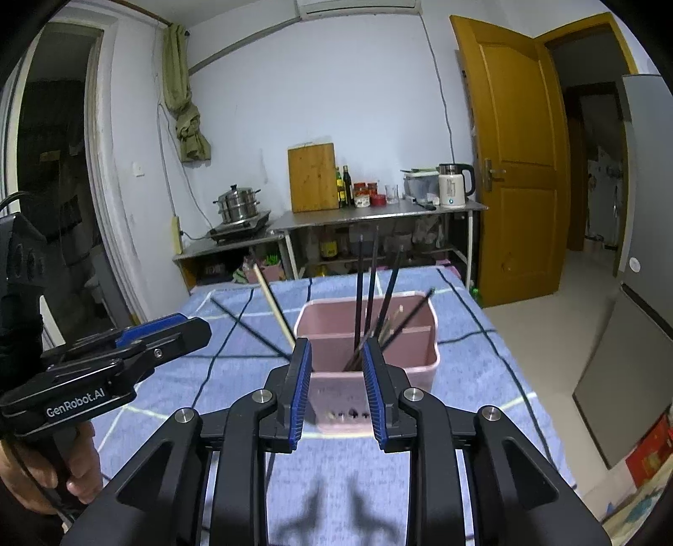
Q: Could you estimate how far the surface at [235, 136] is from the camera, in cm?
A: 150.0 cm
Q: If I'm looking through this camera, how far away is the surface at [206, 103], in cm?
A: 137.0 cm
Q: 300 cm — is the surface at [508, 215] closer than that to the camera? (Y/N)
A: Y
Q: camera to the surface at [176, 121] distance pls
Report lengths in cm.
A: 129.3 cm
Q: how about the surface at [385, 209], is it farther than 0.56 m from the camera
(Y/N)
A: Y
